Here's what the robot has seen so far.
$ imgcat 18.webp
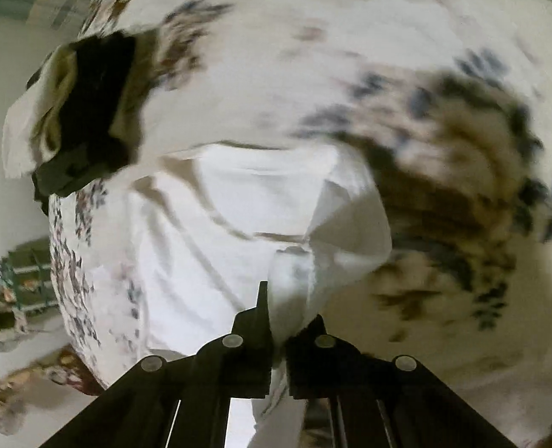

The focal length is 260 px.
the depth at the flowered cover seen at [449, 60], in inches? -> The depth is 6.4 in.
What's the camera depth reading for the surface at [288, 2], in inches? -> Depth: 9.0 in.
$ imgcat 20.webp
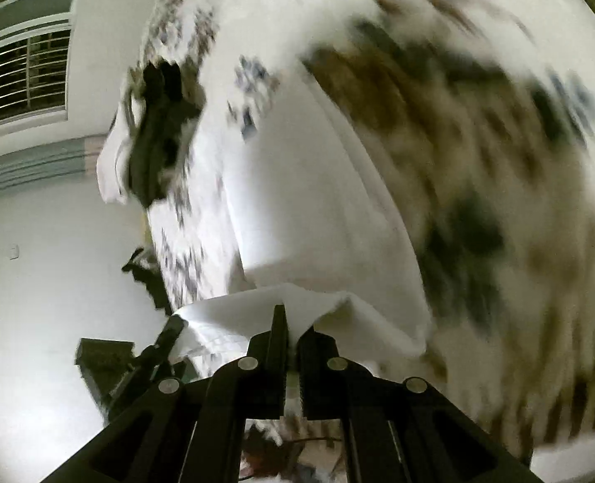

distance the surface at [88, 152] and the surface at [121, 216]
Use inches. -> About 25.5 in, straight-line.
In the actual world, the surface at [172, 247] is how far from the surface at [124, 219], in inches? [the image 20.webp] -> Best guess: 65.0 in.
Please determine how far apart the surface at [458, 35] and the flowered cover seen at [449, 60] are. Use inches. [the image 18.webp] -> 1.4 in
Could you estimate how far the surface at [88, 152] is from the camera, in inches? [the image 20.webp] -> 57.4 in from the camera.
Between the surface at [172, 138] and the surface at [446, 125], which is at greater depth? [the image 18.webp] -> My answer is the surface at [172, 138].
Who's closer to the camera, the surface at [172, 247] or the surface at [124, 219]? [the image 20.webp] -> Pretty sure it's the surface at [172, 247].
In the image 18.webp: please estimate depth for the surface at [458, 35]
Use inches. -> Looks like 5.9 in.
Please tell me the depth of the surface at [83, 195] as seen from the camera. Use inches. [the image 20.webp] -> I'd say 63.8 in.
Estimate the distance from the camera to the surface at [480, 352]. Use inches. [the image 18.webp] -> 6.5 in or so.
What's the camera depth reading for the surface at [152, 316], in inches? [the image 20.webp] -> I'd say 63.9 in.
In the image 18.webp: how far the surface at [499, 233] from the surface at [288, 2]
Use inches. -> Looks like 13.0 in.
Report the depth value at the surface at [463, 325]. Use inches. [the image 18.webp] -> The surface at [463, 325] sits about 6.8 in away.
